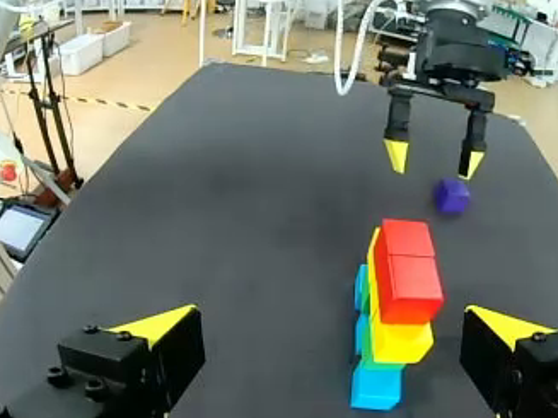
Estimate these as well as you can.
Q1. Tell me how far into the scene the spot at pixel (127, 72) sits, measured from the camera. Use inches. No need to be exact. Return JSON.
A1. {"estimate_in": 97}

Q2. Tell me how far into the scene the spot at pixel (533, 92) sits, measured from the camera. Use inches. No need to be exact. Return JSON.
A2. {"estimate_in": 112}

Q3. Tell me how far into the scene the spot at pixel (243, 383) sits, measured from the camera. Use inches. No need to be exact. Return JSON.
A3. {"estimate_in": 10}

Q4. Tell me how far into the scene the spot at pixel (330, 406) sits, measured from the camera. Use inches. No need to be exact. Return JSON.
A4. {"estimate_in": 9}

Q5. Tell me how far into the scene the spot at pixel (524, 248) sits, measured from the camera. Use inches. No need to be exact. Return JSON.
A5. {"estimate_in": 14}

